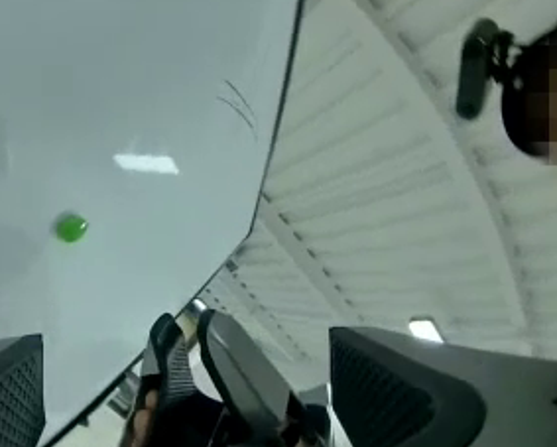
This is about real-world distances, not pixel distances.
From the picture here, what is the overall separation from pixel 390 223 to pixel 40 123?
7.796 feet

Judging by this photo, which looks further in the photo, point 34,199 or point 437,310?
point 437,310

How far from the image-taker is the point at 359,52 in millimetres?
1521

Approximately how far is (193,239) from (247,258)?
3361 millimetres

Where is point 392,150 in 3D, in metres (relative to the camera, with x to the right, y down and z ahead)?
(0.734, -0.444, 1.872)

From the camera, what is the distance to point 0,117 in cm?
12.4

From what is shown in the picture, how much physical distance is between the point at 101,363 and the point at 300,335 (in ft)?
14.84

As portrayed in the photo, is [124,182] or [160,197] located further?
[160,197]

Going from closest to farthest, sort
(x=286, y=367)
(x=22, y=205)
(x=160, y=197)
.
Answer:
(x=22, y=205), (x=160, y=197), (x=286, y=367)

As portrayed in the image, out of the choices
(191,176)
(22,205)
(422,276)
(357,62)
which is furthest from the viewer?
(422,276)

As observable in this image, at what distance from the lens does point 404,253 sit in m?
2.42

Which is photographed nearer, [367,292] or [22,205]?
[22,205]

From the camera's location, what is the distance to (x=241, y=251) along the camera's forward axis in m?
3.83

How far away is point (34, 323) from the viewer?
0.26 meters

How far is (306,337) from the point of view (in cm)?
464.5

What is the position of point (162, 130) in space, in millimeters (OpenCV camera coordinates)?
(-122, -99, 290)

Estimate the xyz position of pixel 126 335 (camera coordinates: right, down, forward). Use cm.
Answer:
(-30.1, 24.3, 54.8)

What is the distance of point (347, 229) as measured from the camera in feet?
8.55

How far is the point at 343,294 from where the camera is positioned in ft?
10.92

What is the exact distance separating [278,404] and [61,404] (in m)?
0.58

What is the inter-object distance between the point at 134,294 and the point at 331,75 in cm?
170.0

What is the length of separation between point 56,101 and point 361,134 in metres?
1.95

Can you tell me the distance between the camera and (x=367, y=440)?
0.340 ft
